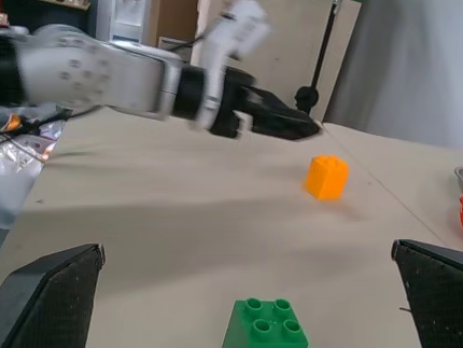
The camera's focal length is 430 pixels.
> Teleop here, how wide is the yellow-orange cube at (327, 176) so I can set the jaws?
Around 4.3cm across.
